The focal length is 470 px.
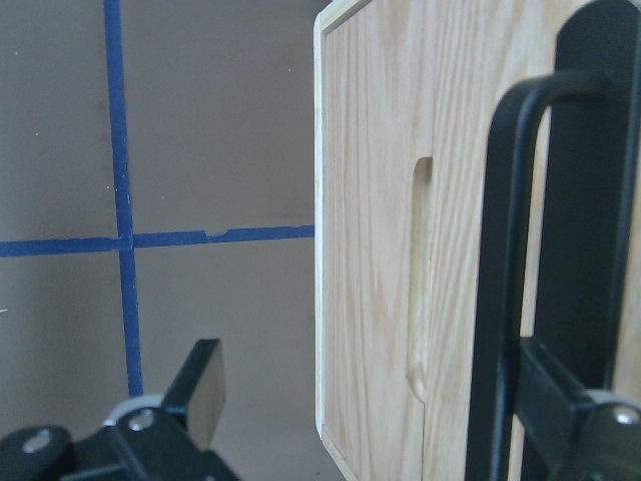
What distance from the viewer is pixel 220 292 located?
1.140 feet

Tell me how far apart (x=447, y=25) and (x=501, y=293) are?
13.2 cm

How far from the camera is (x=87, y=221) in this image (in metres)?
0.310

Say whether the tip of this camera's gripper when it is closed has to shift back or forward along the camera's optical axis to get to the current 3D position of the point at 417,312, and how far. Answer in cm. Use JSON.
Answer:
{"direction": "forward", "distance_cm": 8.4}

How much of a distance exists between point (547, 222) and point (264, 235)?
232 millimetres

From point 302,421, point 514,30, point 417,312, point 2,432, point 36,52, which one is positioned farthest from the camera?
point 302,421

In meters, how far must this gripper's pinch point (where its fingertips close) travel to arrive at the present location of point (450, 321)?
0.072

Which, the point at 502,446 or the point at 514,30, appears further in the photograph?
the point at 514,30

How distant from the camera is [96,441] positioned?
0.334ft

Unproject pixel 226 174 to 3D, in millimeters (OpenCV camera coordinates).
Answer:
(-73, -46, 336)

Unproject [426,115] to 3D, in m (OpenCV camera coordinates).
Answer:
(0.046, -0.059, 0.223)

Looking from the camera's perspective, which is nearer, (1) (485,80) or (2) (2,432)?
(1) (485,80)

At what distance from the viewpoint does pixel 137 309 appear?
329 mm

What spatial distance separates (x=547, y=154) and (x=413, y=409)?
0.504 feet

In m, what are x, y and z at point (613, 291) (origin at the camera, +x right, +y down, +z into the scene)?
(0.082, 0.015, 0.134)

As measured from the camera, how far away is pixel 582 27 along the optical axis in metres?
0.140

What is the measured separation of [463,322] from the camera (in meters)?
0.208

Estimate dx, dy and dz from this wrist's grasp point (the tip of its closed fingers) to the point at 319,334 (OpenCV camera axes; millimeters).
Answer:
(-18, 36, 209)

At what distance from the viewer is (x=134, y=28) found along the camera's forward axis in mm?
303

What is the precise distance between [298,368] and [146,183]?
183mm

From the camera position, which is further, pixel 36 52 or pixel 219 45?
pixel 219 45

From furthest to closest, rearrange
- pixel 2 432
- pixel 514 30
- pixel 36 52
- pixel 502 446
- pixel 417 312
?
pixel 2 432
pixel 36 52
pixel 417 312
pixel 514 30
pixel 502 446

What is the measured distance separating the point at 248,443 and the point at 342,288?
155 mm

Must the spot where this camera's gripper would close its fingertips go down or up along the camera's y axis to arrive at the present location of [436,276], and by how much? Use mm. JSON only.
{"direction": "up", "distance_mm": 21}

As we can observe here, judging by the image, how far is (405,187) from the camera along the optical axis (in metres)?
0.244

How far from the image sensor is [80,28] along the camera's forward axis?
292mm

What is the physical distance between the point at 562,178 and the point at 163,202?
258mm
